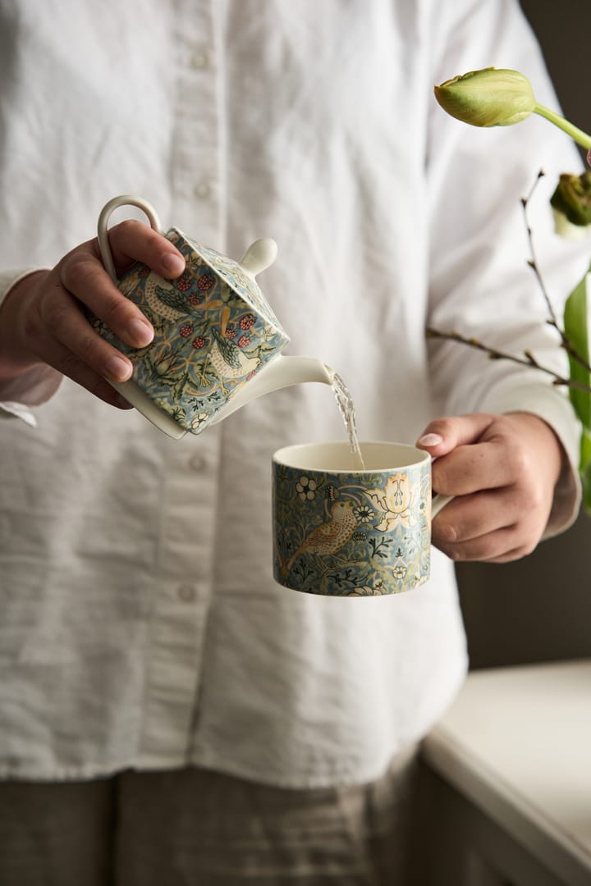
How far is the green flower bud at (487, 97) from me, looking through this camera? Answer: 0.665 m, roughly.
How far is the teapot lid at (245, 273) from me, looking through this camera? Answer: 0.755 m, roughly.
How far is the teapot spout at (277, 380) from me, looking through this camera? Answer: 0.772 m, roughly.
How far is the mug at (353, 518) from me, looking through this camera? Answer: 0.752 m, roughly.
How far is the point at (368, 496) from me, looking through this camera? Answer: 0.748 m, roughly.
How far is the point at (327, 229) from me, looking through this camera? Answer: 1.034 m, roughly.
